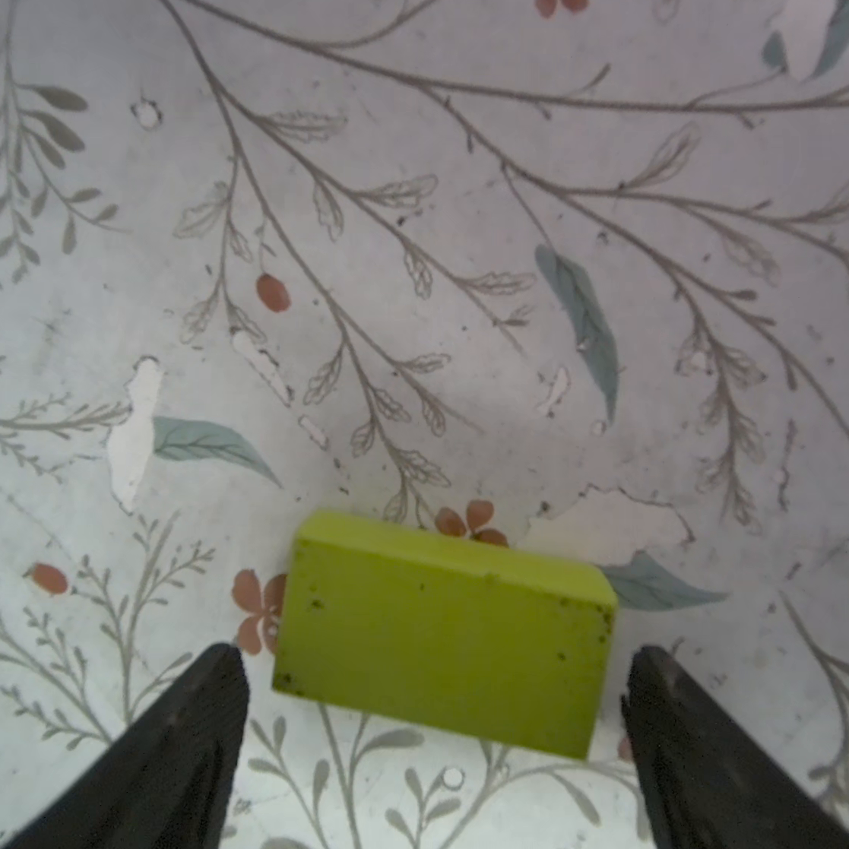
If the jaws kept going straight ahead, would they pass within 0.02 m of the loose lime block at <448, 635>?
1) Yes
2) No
1)
